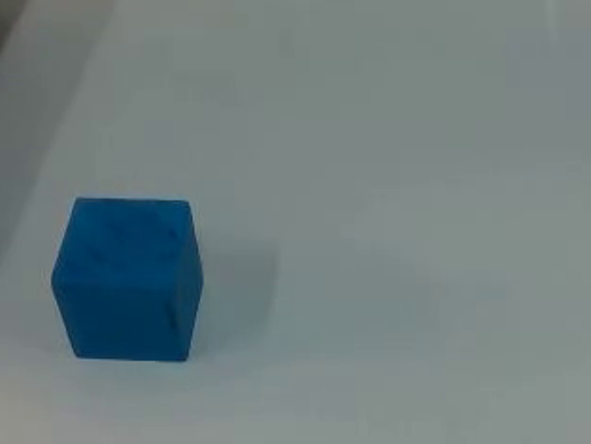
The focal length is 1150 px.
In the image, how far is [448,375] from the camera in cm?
48.5

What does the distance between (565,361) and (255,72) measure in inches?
9.81

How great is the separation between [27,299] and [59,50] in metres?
0.186

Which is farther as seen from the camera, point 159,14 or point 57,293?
point 159,14

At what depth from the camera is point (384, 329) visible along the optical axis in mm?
505

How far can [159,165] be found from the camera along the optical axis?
590 mm

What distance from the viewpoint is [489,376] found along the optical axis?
48.3 cm

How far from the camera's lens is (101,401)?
48.4cm

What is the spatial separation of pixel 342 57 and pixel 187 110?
3.66 inches

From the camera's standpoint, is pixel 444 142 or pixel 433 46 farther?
pixel 433 46

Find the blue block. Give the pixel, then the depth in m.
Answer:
[131, 278], 0.467 m

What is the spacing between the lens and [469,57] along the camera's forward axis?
642mm

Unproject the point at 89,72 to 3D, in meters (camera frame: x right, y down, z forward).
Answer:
(-0.112, -0.080, 0.646)

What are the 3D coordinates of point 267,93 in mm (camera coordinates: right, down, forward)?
(-15, -68, 627)

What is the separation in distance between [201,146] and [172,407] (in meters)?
0.166

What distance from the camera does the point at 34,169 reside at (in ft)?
1.942

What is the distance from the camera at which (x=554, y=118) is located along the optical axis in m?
0.603

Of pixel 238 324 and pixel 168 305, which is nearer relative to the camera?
pixel 168 305
